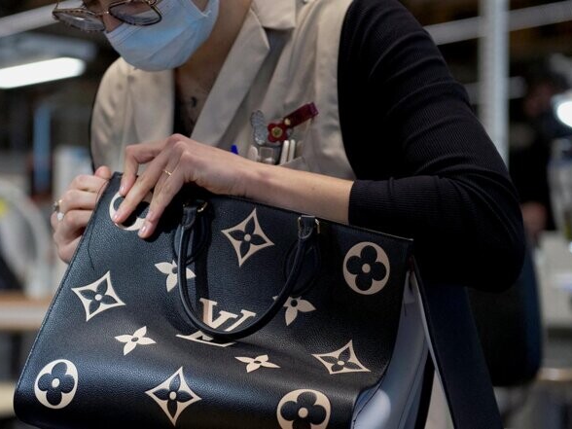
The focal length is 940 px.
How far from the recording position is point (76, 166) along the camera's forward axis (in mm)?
5272

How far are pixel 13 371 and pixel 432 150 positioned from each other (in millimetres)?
4206

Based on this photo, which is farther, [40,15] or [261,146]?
[40,15]

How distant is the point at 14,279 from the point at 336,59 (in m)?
5.69

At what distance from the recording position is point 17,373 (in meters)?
4.68

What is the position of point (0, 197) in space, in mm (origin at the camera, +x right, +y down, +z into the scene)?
(-2043, -118, 6723)

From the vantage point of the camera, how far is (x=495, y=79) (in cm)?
302

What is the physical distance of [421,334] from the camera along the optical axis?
3.11ft

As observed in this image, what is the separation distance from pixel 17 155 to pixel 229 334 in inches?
486

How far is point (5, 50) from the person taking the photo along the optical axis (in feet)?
31.7

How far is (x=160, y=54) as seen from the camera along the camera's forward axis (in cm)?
118

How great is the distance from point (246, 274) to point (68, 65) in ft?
34.1

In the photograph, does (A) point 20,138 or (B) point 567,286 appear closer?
(B) point 567,286

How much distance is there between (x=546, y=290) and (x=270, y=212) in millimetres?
1958

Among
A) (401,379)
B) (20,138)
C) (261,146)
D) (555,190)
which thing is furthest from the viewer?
(20,138)

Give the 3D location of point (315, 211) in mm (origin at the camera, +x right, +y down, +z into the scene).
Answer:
(30, -3, 961)

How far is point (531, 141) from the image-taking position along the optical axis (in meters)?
4.58

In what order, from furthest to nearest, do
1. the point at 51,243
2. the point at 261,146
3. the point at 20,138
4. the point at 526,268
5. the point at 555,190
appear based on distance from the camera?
the point at 20,138 → the point at 51,243 → the point at 555,190 → the point at 526,268 → the point at 261,146

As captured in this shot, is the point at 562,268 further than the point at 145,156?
Yes

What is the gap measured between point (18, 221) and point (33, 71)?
9.90 ft

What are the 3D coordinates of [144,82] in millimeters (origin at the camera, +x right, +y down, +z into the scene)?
(-189, -177, 1258)

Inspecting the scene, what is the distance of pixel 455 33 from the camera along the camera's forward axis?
29.8 feet

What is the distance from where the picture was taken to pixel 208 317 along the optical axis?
0.93 metres
